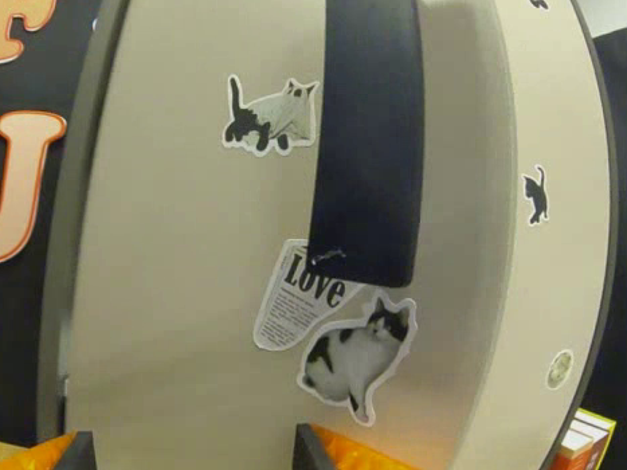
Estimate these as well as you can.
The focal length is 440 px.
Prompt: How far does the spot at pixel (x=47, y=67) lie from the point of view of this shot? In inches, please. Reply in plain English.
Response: I'd estimate 27.6in.

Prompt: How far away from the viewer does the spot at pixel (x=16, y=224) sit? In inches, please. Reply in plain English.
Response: 26.7in, roughly.

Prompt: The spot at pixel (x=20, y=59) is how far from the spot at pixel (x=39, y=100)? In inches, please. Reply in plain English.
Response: approx 5.1in

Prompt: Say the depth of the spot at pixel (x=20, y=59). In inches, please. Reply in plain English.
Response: 26.7in or so.

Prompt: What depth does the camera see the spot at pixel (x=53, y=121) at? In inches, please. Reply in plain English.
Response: It's about 27.6in away.

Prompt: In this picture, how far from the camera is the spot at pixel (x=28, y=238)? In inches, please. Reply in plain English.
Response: Estimated at 27.2in.

